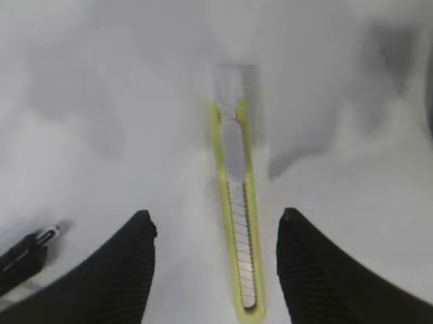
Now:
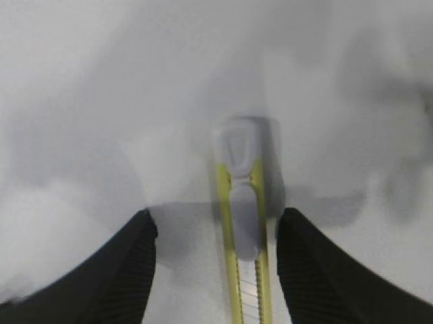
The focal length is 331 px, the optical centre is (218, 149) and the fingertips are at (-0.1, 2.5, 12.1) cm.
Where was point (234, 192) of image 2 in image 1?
[223, 126]
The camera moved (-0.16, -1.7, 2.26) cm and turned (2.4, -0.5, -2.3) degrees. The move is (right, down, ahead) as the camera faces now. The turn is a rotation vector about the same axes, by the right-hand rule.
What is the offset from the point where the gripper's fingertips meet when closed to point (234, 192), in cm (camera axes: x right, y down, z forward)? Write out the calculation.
In image 1: (223, 126)
Lens distortion: small
With the camera's turn undone = (223, 126) rotated by (-2.4, 0.5, 2.3) degrees = (227, 140)
Shift in y = 140 - 192 = -52 px
Pixels from centre = 140 - 149 = -9 px
Depth = (focal length · move down - pixels from centre · move ahead) / shift = (331 · (-1.7) - (-9) · 2.26) / (-52) = (-562.7 - (-20.34)) / (-52) = -542.36 / (-52) = 10.4 cm
Right of the camera = (x - centre x) · depth / focal length = (234 - 218) · 10.4 / 331 = 0.5 cm
Down from the camera = (y - centre y) · depth / focal length = (192 - 149) · 10.4 / 331 = 1.4 cm
From the fingertips = (right, down, depth) - fingertips = (0.5, 1.4, 10.4) - (-0.1, 2.5, 12.1) = (0.6, -1.1, -1.7) cm
If I closed now, would that point be between the fingertips? no
